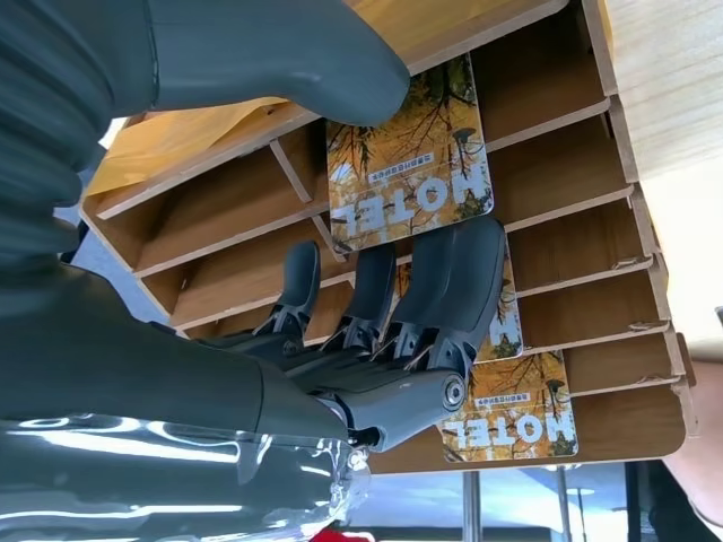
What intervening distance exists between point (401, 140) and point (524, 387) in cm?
10.3

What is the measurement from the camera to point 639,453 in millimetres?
177

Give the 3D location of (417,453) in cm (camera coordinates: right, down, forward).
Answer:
(2.5, 8.0, 22.1)

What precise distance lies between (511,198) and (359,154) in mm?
48

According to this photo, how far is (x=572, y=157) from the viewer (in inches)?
5.69

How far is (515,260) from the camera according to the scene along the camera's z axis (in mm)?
166

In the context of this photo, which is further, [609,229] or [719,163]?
[719,163]

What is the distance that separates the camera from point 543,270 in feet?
0.52

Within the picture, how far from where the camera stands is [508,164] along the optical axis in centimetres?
15.7

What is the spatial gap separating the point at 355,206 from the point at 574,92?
6.8cm

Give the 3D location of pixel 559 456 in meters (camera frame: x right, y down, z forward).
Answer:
(0.071, 0.067, 0.176)

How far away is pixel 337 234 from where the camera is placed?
0.16 m

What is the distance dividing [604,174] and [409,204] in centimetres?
5.5

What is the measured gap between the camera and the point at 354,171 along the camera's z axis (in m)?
0.16

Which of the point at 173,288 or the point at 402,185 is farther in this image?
the point at 173,288

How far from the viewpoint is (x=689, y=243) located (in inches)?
10.62

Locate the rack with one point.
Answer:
[593, 216]
